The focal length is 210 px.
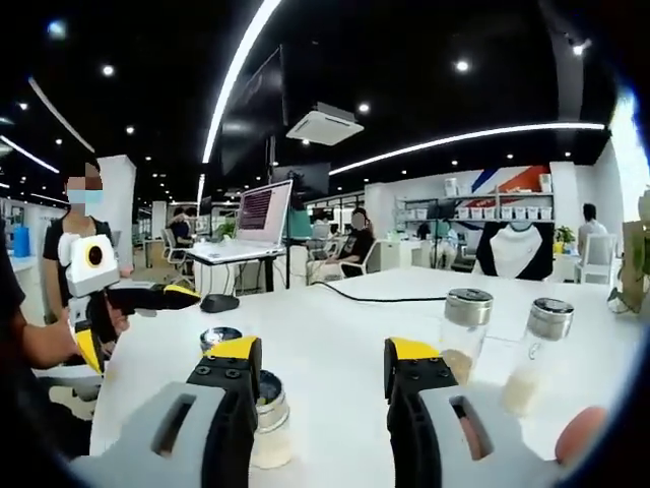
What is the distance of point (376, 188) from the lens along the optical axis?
5472mm

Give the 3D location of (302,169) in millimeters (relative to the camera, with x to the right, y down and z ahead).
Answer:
(-201, -716, 1961)

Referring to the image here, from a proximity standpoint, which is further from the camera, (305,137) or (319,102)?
(305,137)

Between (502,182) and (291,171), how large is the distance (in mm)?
4605

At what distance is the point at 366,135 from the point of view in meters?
3.789

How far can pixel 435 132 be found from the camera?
327.8 cm

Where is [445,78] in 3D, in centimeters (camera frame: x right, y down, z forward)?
(157.9, -213.7, 180.4)

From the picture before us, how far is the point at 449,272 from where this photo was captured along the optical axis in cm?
85.2

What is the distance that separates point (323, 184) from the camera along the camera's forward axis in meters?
1.907

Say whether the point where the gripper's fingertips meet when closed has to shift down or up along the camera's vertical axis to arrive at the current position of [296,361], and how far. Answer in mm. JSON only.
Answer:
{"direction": "down", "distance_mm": 113}

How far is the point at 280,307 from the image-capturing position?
49.8 cm

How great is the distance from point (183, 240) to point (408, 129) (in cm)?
439.6

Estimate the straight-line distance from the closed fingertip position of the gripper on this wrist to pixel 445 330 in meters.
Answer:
0.133

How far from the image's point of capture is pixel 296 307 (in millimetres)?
504

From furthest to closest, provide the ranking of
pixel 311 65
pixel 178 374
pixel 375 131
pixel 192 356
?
pixel 375 131
pixel 311 65
pixel 192 356
pixel 178 374

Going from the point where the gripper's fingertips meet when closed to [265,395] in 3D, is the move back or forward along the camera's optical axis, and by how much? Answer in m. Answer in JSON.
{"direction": "back", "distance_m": 0.027}

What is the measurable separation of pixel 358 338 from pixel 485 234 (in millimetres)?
992

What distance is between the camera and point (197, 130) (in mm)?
3061

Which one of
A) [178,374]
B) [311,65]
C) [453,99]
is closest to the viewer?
[178,374]

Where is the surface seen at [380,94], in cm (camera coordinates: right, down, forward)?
(82.2, -215.8, 245.7)

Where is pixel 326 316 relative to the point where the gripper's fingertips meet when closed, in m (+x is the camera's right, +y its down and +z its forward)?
(-0.004, 0.102, 0.321)

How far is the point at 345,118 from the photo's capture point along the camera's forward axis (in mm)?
2689

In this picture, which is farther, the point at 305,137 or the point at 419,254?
the point at 419,254

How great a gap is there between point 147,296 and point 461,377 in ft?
1.201

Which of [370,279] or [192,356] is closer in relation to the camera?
[192,356]

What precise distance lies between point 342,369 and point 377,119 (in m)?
3.831

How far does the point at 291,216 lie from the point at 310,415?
1855mm
